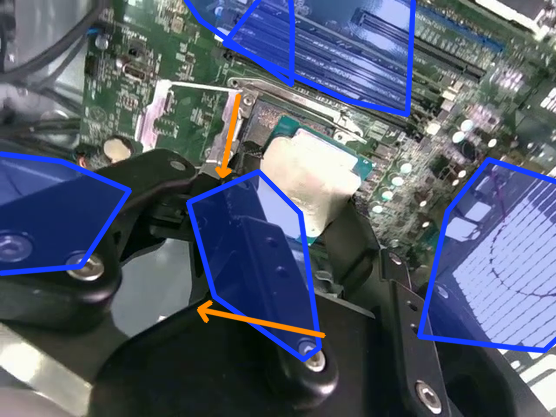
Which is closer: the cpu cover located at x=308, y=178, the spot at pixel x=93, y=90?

the cpu cover located at x=308, y=178

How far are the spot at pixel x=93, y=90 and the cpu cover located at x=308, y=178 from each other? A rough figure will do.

18 cm

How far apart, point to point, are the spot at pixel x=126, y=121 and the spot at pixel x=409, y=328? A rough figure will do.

24 cm

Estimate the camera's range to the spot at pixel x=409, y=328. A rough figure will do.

8 cm

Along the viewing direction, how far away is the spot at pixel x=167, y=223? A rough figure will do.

10 cm

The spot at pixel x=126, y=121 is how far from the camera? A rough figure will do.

25 cm

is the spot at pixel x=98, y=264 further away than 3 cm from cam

yes

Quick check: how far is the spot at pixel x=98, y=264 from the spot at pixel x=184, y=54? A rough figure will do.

20 cm

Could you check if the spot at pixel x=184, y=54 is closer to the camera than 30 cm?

yes

